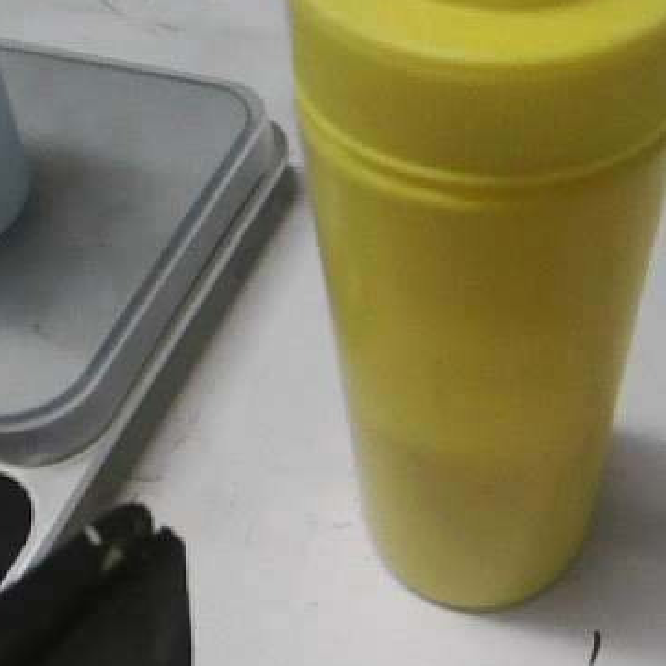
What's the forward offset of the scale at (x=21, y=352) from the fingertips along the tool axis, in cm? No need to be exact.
approx. 13 cm
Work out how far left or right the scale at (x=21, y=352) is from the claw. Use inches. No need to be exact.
5 in to the left
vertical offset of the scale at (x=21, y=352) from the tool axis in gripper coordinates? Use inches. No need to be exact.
1 in down
